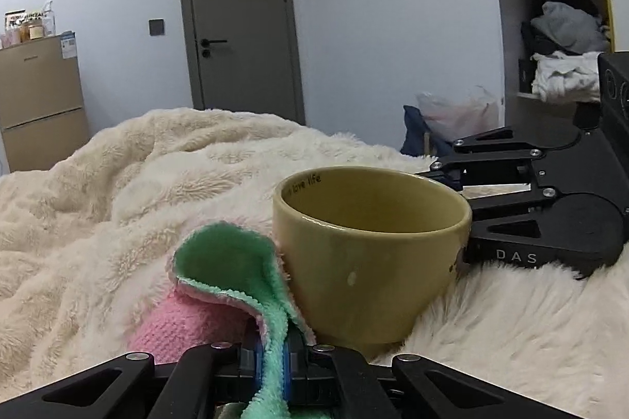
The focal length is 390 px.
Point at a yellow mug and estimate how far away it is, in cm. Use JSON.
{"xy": [370, 244], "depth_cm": 13.0}
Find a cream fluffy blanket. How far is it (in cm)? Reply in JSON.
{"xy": [29, 286], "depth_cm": 47.4}
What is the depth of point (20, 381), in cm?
35.2
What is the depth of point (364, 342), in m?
0.148
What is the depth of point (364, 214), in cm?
19.9
